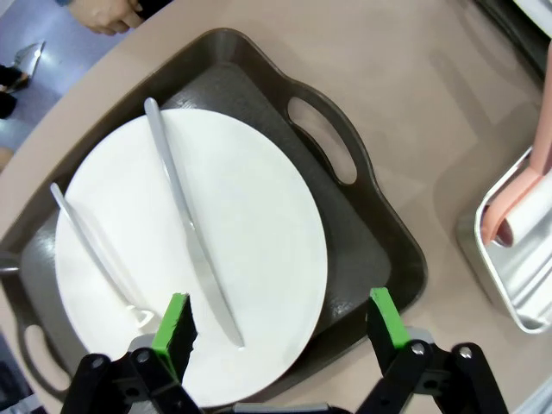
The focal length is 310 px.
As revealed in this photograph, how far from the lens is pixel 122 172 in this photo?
259 millimetres

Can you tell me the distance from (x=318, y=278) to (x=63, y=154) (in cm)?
29.7

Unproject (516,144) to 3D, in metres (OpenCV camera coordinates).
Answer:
(0.234, -0.065, 0.235)

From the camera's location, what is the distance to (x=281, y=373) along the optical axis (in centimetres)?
22.4

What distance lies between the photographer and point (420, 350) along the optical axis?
0.09 m

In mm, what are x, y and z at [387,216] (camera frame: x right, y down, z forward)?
(83, 3, 222)

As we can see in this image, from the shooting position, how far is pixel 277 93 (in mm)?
250

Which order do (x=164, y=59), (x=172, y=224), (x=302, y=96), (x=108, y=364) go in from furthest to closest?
(x=164, y=59) > (x=172, y=224) > (x=302, y=96) > (x=108, y=364)

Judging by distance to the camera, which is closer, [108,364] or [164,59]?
[108,364]

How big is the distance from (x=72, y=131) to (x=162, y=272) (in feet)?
0.64

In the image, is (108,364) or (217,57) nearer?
(108,364)

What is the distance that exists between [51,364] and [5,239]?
15.8 centimetres

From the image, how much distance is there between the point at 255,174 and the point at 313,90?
0.08 meters

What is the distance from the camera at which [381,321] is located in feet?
0.37

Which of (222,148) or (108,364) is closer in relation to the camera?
(108,364)

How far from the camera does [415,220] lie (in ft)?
0.80

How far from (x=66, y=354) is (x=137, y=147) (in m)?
0.24

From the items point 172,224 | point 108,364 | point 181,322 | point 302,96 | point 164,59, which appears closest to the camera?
point 108,364

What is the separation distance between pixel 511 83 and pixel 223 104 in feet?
0.97

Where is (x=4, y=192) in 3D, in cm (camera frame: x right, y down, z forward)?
(-35.6, -2.5, 30.0)

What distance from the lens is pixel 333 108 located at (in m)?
0.22

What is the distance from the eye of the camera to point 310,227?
0.23m

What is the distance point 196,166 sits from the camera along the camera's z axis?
0.820 ft
